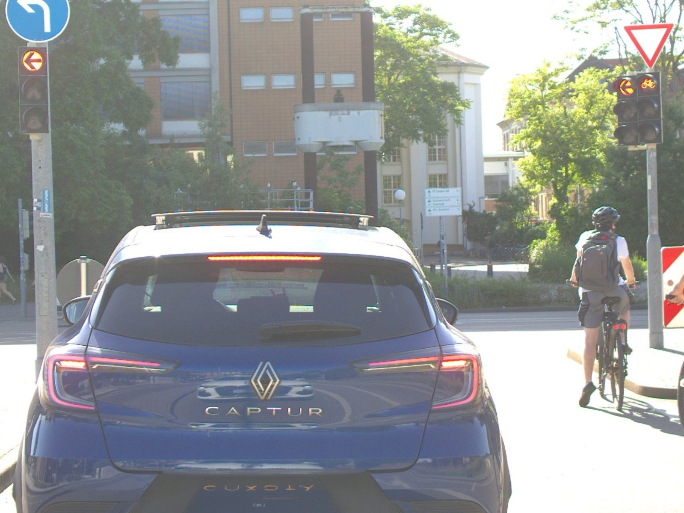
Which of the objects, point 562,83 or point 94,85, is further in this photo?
point 562,83

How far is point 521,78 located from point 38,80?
32.5 metres

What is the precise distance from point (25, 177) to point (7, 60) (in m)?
4.10

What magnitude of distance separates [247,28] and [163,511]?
75.8m

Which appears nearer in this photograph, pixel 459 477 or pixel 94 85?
pixel 459 477

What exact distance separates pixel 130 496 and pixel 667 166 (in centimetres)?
3536

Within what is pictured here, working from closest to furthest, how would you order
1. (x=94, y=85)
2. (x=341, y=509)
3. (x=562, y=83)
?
(x=341, y=509), (x=94, y=85), (x=562, y=83)

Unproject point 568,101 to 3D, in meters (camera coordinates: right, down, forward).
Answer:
(12.05, -8.20, 78.10)

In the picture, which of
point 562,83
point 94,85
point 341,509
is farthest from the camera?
point 562,83

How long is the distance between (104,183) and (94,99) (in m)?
3.07

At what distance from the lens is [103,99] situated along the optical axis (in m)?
53.7

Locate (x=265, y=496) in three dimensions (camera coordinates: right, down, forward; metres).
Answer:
(-0.26, 0.81, 4.96)

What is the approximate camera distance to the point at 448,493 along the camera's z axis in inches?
193

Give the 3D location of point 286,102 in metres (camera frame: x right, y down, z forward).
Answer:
(-2.99, -8.28, 79.41)

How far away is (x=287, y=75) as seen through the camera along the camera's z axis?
79511 mm

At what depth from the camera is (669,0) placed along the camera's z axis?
7022 cm

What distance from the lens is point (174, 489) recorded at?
190 inches

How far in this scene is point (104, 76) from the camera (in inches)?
2134

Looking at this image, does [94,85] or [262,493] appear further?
[94,85]

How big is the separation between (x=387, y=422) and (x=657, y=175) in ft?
115

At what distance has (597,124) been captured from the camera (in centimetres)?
7594

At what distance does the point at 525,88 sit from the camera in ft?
261

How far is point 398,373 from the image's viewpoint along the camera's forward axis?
4.93 metres
